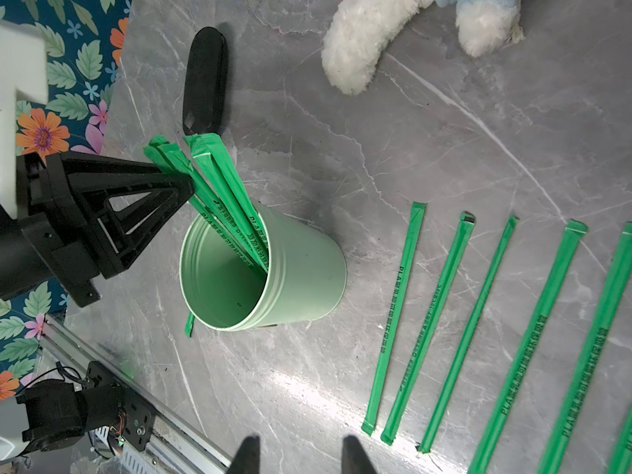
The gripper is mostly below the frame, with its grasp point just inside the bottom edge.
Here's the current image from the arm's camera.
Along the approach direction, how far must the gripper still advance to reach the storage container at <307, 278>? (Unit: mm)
~196 mm.
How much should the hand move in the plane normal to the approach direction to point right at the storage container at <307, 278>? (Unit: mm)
Right: 14 mm; down: 45 mm.
